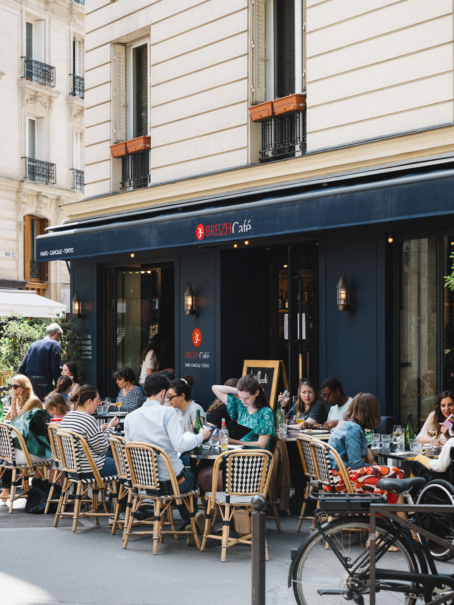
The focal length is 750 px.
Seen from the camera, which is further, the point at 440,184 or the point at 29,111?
the point at 29,111

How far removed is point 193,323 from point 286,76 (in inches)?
153

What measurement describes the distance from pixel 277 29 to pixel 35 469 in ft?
22.5

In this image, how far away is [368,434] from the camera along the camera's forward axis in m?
7.42

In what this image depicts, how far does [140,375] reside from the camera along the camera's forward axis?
13.2m

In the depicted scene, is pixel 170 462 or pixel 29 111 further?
pixel 29 111

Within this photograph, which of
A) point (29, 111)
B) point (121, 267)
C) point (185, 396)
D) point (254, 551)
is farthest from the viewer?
point (29, 111)

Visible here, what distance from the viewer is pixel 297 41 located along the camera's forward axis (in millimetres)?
10344

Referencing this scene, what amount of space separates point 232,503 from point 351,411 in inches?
50.6

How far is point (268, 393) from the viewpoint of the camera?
1017cm

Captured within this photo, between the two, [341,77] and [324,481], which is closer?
[324,481]

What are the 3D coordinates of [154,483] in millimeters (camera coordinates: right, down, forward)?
(-626, 1567, 6488)

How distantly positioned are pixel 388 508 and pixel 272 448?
3162 millimetres

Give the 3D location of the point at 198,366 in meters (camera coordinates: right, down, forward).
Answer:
(-0.44, 0.98, 11.39)

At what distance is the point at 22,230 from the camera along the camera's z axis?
25.3 metres

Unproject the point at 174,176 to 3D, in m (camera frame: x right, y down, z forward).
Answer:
(-0.83, -2.00, 11.91)

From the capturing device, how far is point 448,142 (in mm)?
8039

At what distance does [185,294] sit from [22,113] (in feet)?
54.2

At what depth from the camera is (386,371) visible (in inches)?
347

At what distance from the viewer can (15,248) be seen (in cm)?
2500

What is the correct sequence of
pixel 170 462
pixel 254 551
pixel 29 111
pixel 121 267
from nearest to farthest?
1. pixel 254 551
2. pixel 170 462
3. pixel 121 267
4. pixel 29 111

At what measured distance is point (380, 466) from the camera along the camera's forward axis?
6.25 meters

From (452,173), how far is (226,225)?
3.35m
